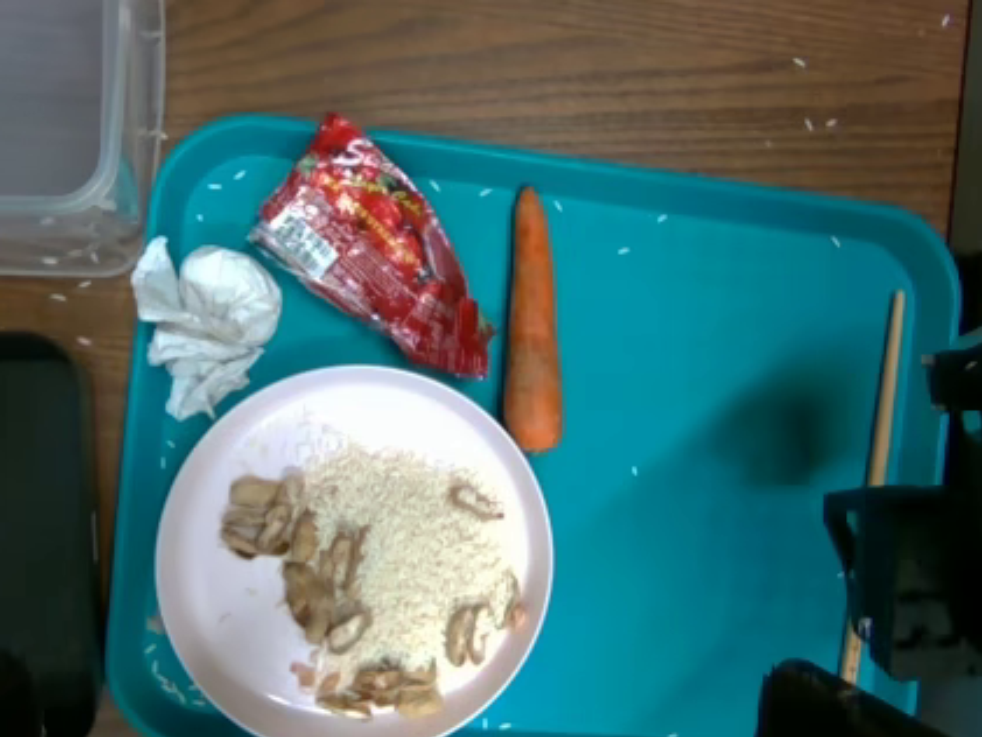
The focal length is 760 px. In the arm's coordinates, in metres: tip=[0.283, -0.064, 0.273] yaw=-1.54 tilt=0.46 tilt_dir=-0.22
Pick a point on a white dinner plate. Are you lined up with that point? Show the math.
White dinner plate: pixel (381, 409)
Going straight down, the gripper lands at: (329, 487)
Gap right in the picture ≈ 0.024 m
Gap up in the picture ≈ 0.038 m
Picture right, in the arm's axes = (cos(yaw), sin(yaw)) = (cos(-1.54), sin(-1.54)) = (0.031, -1.000)
Picture up, in the arm's axes = (-sin(yaw), cos(yaw)) = (1.000, 0.031)
Move = gap right * picture right + gap up * picture up = 0.024 * (0.031, -1.000) + 0.038 * (1.000, 0.031) = (0.039, -0.023) m
New position = tip + move = (0.283, -0.064) + (0.039, -0.023) = (0.322, -0.087) m
Length of the move = sqrt(0.039^2 + (-0.023)^2) = 0.045 m
Lined up (within 0.02 m)? 0.045 >= 0.02, so no
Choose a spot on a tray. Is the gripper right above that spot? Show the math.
Tray: pixel (728, 278)
Going straight down, the gripper lands at: (329, 487)
Gap right in the picture ≈ 0.205 m
Gap up in the picture ≈ 0.108 m
Picture right, in the arm's axes = (cos(yaw), sin(yaw)) = (cos(-1.54), sin(-1.54)) = (0.031, -1.000)
Picture up, in the arm's axes = (-sin(yaw), cos(yaw)) = (1.000, 0.031)
Move = gap right * picture right + gap up * picture up = 0.205 * (0.031, -1.000) + 0.108 * (1.000, 0.031) = (0.114, -0.202) m
New position = tip + move = (0.283, -0.064) + (0.114, -0.202) = (0.397, -0.266) m
Length of the move = sqrt(0.114^2 + (-0.202)^2) = 0.232 m
Lined up (within 0.02 m)? 0.232 >= 0.02, so no
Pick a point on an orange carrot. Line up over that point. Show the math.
Orange carrot: pixel (530, 388)
Going straight down, the gripper lands at: (329, 487)
Gap right in the picture ≈ 0.094 m
Gap up in the picture ≈ 0.048 m
Picture right, in the arm's axes = (cos(yaw), sin(yaw)) = (cos(-1.54), sin(-1.54)) = (0.031, -1.000)
Picture up, in the arm's axes = (-sin(yaw), cos(yaw)) = (1.000, 0.031)
Move = gap right * picture right + gap up * picture up = 0.094 * (0.031, -1.000) + 0.048 * (1.000, 0.031) = (0.051, -0.093) m
New position = tip + move = (0.283, -0.064) + (0.051, -0.093) = (0.334, -0.157) m
Length of the move = sqrt(0.051^2 + (-0.093)^2) = 0.106 m
Lined up before the move (within 0.02 m)? 0.106 >= 0.02, so no
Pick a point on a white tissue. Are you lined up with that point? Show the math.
White tissue: pixel (208, 311)
Going straight down, the gripper lands at: (329, 487)
Gap right in the picture ≈ -0.055 m
Gap up in the picture ≈ 0.080 m
Picture right, in the arm's axes = (cos(yaw), sin(yaw)) = (cos(-1.54), sin(-1.54)) = (0.031, -1.000)
Picture up, in the arm's axes = (-sin(yaw), cos(yaw)) = (1.000, 0.031)
Move = gap right * picture right + gap up * picture up = -0.055 * (0.031, -1.000) + 0.080 * (1.000, 0.031) = (0.078, 0.057) m
New position = tip + move = (0.283, -0.064) + (0.078, 0.057) = (0.361, -0.007) m
Length of the move = sqrt(0.078^2 + 0.057^2) = 0.097 m
Lined up (within 0.02 m)? 0.097 >= 0.02, so no
